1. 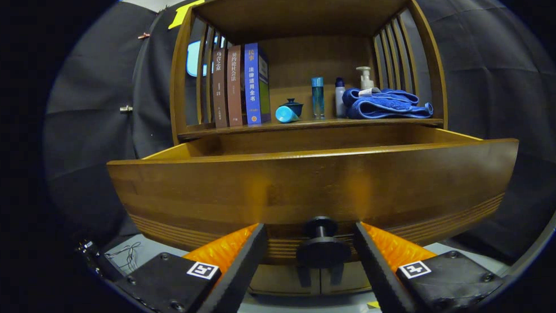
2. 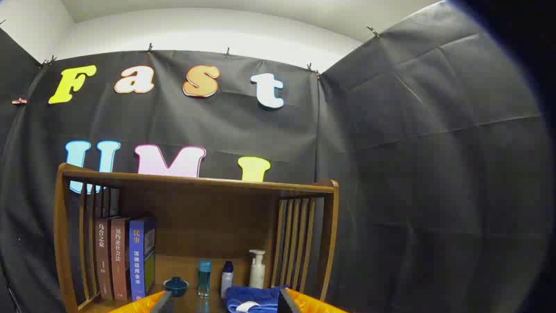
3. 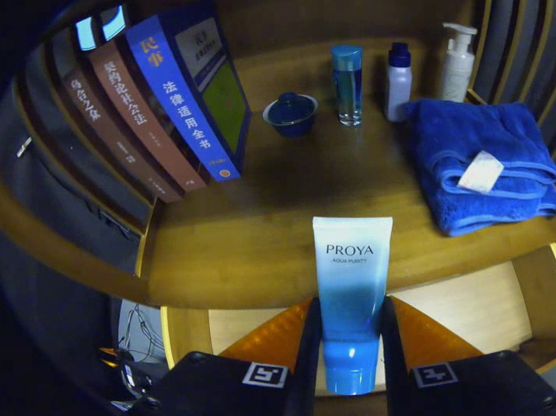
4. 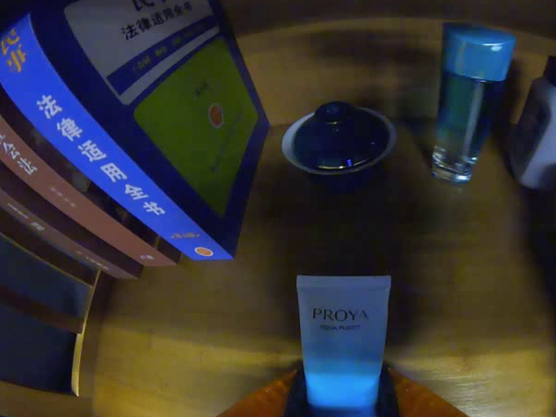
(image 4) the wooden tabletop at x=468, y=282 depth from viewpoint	15 cm
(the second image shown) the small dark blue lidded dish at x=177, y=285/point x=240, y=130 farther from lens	point x=240, y=130
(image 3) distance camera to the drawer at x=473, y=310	24 cm
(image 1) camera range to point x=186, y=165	14 cm
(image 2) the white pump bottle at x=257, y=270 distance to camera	58 cm
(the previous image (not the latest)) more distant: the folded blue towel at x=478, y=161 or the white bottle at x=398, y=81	the white bottle
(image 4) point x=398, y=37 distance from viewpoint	19 cm
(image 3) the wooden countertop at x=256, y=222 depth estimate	30 cm
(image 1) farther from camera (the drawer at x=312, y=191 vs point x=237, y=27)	point x=237, y=27
